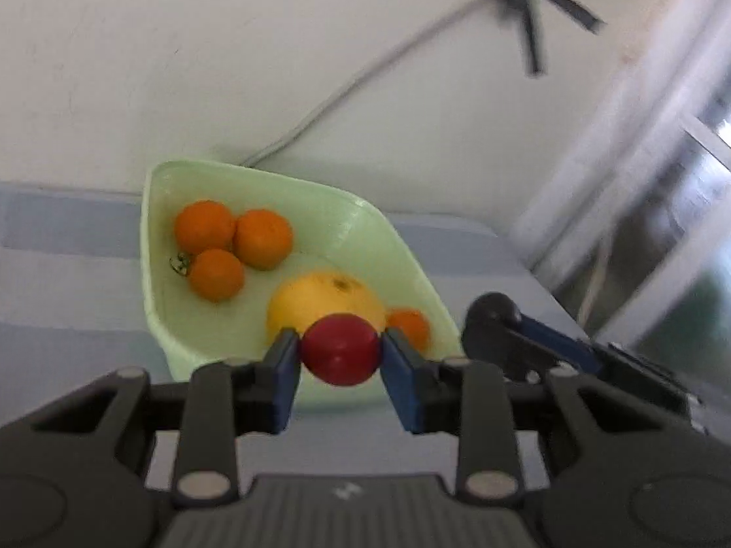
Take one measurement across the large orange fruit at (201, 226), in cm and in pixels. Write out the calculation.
Actual span ≈ 3.9 cm
Edges: (174, 232), (235, 220)
Span in the image = √((235 − 174)² + (232 − 220)²) = 62 px
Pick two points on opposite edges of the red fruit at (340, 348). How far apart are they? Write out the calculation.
Actual span ≈ 2.1 cm
Edges: (340, 313), (340, 385)
Span in the image = 385 − 313 = 72 px
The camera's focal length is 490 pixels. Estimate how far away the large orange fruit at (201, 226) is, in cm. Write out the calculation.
Distance = focal length × actual span ÷ span in the image = 490 × 3.9 ÷ 62 = 30.8 cm
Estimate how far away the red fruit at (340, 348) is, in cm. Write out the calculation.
Distance = focal length × actual span ÷ span in the image = 490 × 2.1 ÷ 72 = 14.3 cm
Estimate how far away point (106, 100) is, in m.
0.278
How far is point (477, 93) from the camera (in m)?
0.422
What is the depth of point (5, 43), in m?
0.219
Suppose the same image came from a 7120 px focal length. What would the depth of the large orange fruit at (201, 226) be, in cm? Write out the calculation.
Distance = focal length × actual span ÷ span in the image = 7120 × 3.9 ÷ 62 = 447.9 cm
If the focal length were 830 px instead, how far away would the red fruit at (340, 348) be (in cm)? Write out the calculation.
Distance = focal length × actual span ÷ span in the image = 830 × 2.1 ÷ 72 = 24.2 cm
